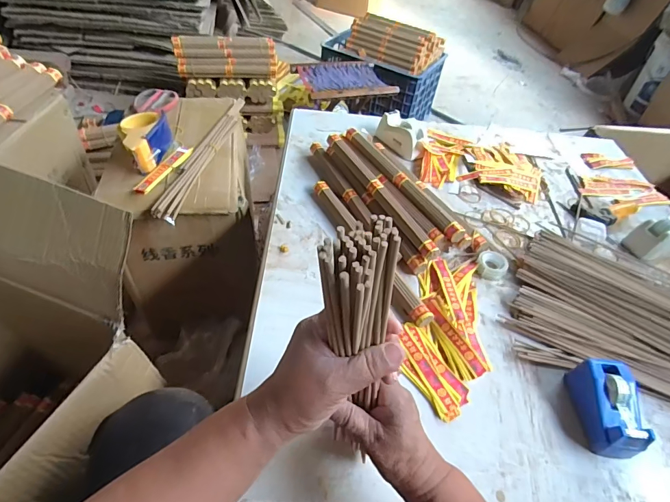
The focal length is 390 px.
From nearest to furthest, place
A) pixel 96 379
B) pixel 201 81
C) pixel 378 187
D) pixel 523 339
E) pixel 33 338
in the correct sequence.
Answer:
pixel 96 379
pixel 523 339
pixel 378 187
pixel 33 338
pixel 201 81

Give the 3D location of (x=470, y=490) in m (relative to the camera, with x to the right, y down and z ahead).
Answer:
(0.110, 0.194, 0.316)

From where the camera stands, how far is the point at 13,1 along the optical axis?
1394 millimetres

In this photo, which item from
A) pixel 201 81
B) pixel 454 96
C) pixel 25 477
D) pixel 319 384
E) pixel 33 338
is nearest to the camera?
pixel 319 384

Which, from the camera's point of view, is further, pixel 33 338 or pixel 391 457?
pixel 33 338

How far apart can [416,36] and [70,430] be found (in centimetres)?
159.4

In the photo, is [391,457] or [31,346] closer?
[391,457]

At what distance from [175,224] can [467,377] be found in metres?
0.548

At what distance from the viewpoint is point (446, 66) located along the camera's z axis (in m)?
2.221

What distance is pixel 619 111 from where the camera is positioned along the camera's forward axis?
2.028 metres

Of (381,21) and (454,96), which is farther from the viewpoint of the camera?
(454,96)

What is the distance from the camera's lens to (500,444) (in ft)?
1.457

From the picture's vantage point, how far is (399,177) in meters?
0.670

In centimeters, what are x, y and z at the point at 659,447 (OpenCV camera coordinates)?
(38.1, 23.1, 46.0)

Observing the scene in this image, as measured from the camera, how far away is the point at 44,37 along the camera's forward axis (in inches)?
58.38

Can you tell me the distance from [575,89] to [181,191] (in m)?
2.267

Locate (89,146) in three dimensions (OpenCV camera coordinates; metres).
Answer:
(-0.686, -0.292, 1.095)

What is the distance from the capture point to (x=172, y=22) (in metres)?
1.503

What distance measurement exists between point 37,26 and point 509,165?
5.759 feet

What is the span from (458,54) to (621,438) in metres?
2.369

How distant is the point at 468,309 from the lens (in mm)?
551

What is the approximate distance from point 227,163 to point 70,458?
0.549 m

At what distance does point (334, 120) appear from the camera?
88.7 centimetres
